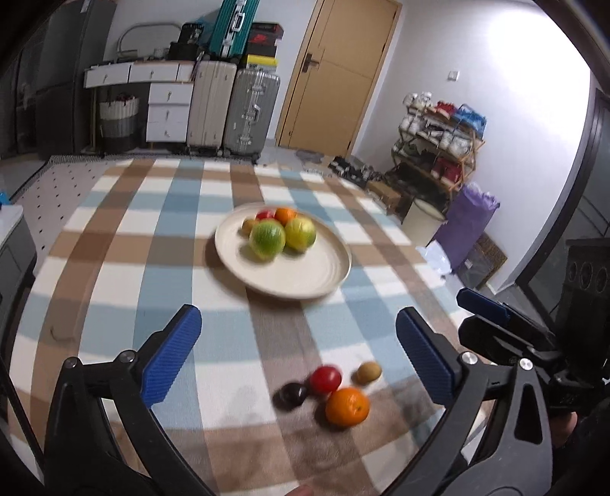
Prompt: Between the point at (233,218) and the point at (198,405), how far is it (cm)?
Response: 26.8 cm.

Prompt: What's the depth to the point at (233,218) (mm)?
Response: 353 mm.

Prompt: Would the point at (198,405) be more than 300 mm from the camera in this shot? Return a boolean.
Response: False

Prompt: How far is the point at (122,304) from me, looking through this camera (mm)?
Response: 199 mm.

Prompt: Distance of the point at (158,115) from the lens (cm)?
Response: 136.1 cm.

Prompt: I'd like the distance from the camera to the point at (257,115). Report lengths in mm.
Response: 1612 mm.

